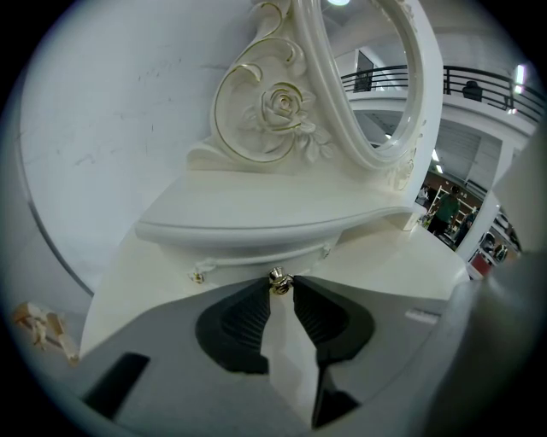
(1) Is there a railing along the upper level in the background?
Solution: Yes, a dark railing runs along the upper level.
(2) Please give distance of the raised shelf at (257, 218) from pixel (331, 168). Round it. Tell me briefly.
Solution: ~8 inches
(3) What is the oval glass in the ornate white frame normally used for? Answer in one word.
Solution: Reflection
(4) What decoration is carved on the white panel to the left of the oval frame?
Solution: A rose with leaves and scrolls
(5) What's the camera depth reading for the raised shelf at (257, 218)? Round it. Tell me briefly.
Solution: The depth is 3 inches.
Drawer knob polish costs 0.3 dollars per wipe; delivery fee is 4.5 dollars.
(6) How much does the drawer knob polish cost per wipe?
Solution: 0.3 dollars per wipe
(7) what is distance of pixel (381, 225) to the camera
Round it. Tell me briefly.
Solution: About 13 inches from the camera.
